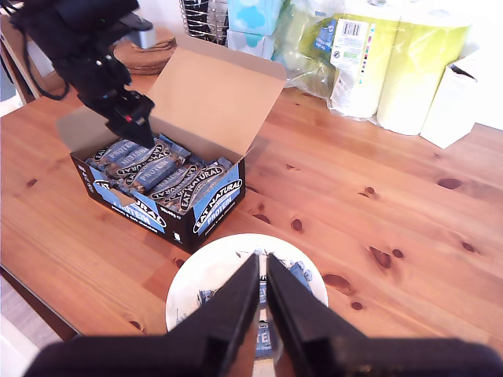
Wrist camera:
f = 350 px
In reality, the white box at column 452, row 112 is 0.079 m wide.
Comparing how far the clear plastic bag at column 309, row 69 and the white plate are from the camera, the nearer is the white plate.
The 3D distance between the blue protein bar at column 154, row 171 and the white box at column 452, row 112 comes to 0.533 m.
